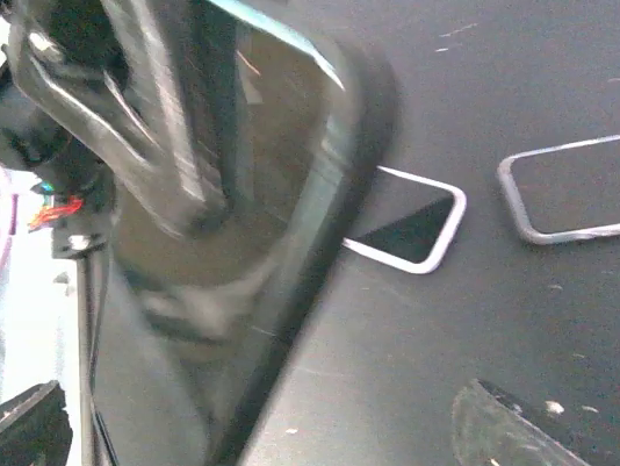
Relative to where the hand is now, is the phone at x=406, y=226 left or right? Right
How far forward until the jaws are level with the phone at x=406, y=226 (m)? 0.260m
